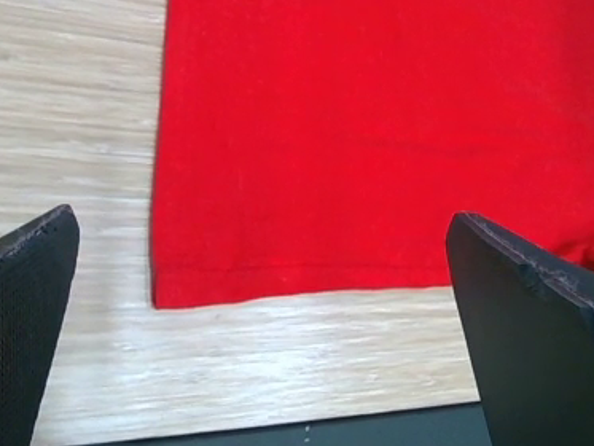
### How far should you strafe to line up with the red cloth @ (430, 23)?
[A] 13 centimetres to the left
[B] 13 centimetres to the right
[B]

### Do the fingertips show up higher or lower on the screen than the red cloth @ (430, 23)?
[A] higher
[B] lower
[B]

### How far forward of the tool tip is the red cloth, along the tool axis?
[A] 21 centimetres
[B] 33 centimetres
[B]

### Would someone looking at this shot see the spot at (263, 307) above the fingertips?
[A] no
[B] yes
[A]

